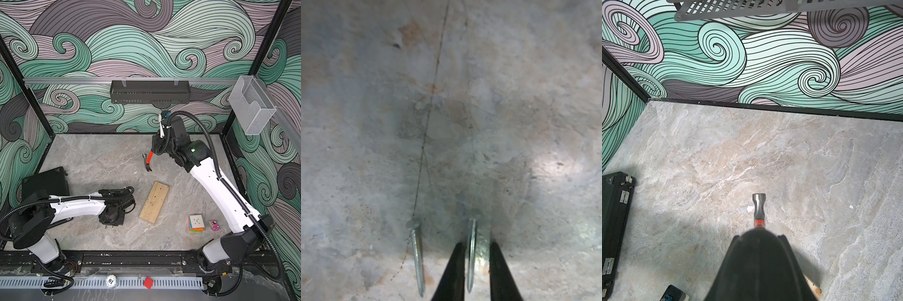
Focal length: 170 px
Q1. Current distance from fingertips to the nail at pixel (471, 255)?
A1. approximately 0.2 in

